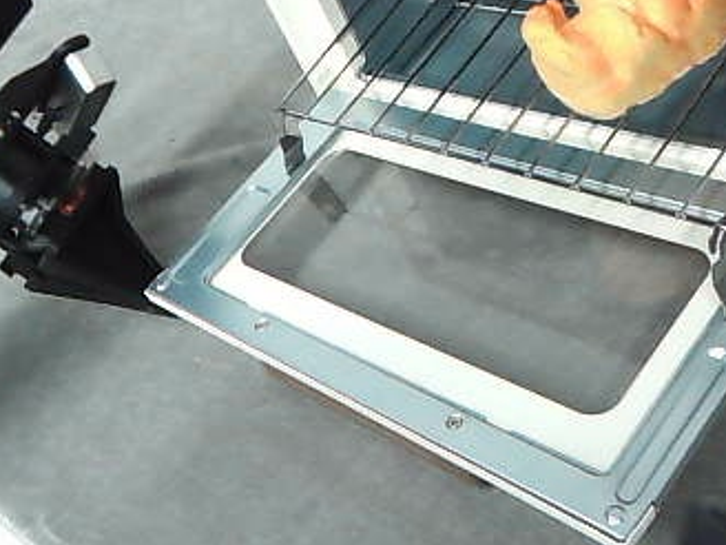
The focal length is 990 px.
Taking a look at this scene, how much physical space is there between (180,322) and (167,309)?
2.4 cm

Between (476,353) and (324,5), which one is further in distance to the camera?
(324,5)

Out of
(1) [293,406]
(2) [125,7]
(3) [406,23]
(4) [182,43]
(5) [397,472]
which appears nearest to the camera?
(5) [397,472]

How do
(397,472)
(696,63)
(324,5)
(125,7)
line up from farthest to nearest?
(125,7) → (324,5) → (397,472) → (696,63)

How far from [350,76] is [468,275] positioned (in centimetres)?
14.9

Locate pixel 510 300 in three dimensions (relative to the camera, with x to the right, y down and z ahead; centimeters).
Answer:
(7.2, 1.4, 48.9)

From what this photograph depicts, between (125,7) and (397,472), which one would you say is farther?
(125,7)

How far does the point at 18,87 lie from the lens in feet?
1.588

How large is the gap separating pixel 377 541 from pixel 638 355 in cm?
14.0

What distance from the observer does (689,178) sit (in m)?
0.446

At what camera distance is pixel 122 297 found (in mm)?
523

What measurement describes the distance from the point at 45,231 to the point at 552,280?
246 millimetres

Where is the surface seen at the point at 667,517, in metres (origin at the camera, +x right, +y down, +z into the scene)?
(0.117, 0.095, 0.391)

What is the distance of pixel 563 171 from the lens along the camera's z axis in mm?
496

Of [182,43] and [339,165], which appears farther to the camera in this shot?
[182,43]

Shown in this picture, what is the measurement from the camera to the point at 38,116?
49.4 cm

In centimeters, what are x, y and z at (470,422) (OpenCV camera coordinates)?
(4.3, 6.1, 40.5)

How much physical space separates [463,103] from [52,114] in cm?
21.3

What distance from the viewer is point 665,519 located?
1.280ft

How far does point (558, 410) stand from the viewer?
39.5cm

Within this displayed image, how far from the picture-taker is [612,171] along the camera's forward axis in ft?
1.564

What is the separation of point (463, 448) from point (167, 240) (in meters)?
0.291

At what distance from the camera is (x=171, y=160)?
0.672m
